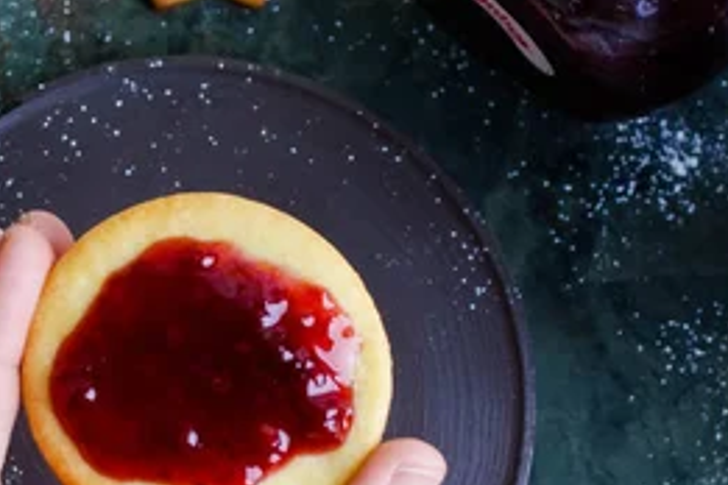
3D dist the round cookie with jam near (205, 372) to the dark ceramic plate near (333, 193): 11.3 centimetres.
3D dist point (598, 416) to point (118, 115): 13.0 centimetres.
3D dist point (679, 18) to point (497, 246): 6.7 centimetres.
the round cookie with jam near (205, 372) distance from lens: 50.3 centimetres.
the dark ceramic plate near (333, 193) range from camera: 60.5 centimetres.
